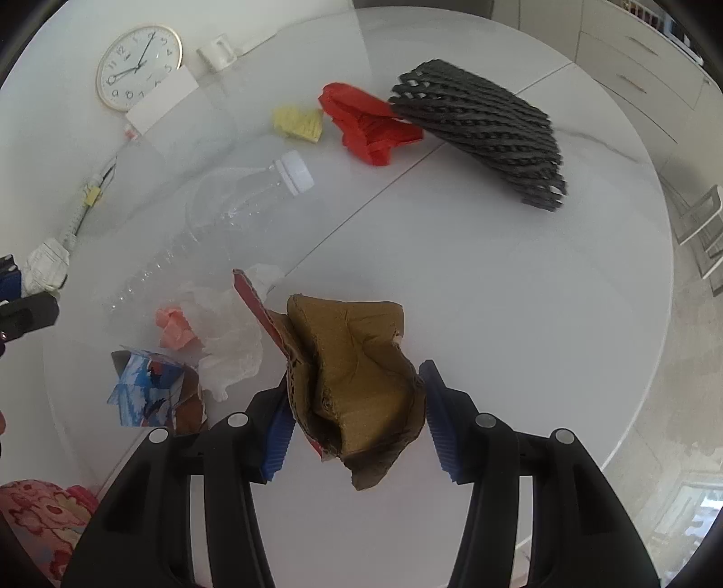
- Under 0.2m from the camera, the spot at pixel x=201, y=144? (yes/no)
- No
- Under 0.097m from the camera, the spot at pixel x=246, y=432? (yes/no)
- Yes
- Under 0.09m from the camera, the spot at pixel x=213, y=346? (yes/no)
- No
- Under 0.3m from the camera, the spot at pixel x=244, y=261? (yes/no)
- Yes
- Under 0.1m from the camera, the spot at pixel x=364, y=220? (yes/no)
- No
- Under 0.3m from the camera, the spot at pixel x=183, y=97? (yes/no)
- No
- Next, the distance between the spot at pixel x=183, y=97 and the spot at pixel x=337, y=409.
- Approximately 0.792m.
- depth from camera for the spot at pixel x=337, y=409
- Roughly 0.089m from the viewpoint.
